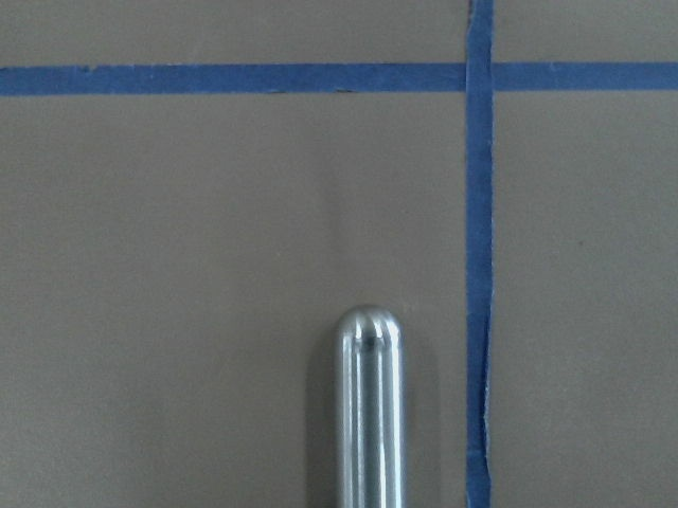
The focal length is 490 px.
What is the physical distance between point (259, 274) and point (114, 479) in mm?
92

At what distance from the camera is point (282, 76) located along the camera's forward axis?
169 mm

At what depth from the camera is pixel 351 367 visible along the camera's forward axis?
0.559 ft

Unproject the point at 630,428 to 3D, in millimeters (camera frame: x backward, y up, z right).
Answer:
(-186, -65, 110)

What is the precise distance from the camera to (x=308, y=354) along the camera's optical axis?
0.18m

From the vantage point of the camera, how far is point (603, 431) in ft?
0.61

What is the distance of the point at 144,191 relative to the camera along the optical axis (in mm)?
170

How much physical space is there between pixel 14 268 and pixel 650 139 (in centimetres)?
23.0

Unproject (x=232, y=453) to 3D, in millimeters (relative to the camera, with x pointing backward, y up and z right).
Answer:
(-180, -72, -39)

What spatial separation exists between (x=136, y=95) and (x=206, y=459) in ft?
0.43

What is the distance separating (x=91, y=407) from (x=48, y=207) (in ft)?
0.24

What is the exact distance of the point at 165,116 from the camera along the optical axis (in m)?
0.17

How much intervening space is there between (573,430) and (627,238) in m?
0.07

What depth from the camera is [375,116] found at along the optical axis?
172 millimetres

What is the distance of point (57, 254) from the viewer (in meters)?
0.17

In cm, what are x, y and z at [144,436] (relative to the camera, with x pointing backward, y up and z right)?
(-17.8, -6.5, -7.0)

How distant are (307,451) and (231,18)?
0.15 meters

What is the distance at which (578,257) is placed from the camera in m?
0.18
